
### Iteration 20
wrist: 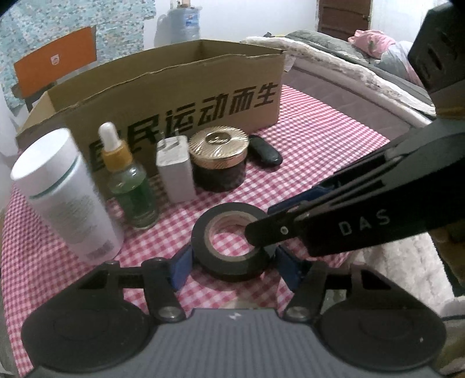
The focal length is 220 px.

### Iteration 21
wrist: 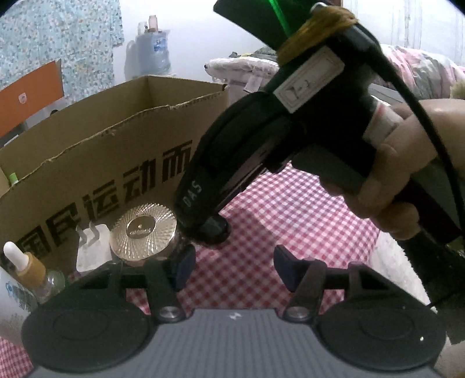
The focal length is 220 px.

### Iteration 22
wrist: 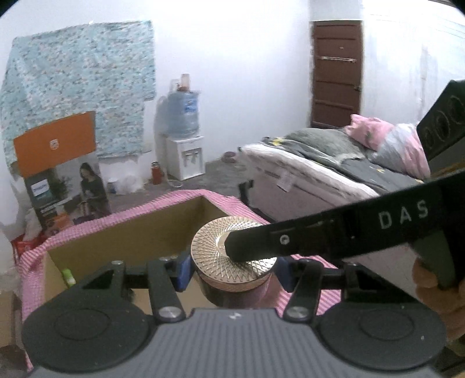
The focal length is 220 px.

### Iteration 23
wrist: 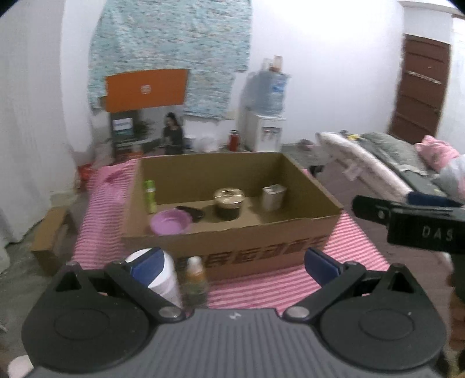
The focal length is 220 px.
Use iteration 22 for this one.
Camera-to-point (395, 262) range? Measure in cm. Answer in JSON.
{"value_cm": 46.6}
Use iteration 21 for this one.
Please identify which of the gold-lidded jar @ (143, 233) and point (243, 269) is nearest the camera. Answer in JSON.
{"value": "gold-lidded jar @ (143, 233)"}
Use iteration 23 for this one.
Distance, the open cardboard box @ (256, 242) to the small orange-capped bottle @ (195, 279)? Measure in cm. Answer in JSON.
{"value_cm": 9.3}
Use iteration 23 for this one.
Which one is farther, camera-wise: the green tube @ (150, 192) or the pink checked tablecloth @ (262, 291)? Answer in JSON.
{"value": "green tube"}
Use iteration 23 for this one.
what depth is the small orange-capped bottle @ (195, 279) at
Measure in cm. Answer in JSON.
{"value_cm": 23.2}
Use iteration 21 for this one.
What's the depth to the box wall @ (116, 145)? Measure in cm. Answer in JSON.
{"value_cm": 14.5}
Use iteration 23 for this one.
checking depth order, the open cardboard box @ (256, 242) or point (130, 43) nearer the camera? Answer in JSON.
{"value": "open cardboard box @ (256, 242)"}
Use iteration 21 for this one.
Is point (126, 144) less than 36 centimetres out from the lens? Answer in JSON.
{"value": true}
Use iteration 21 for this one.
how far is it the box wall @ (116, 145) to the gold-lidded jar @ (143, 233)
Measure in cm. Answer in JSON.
{"value_cm": 7.1}
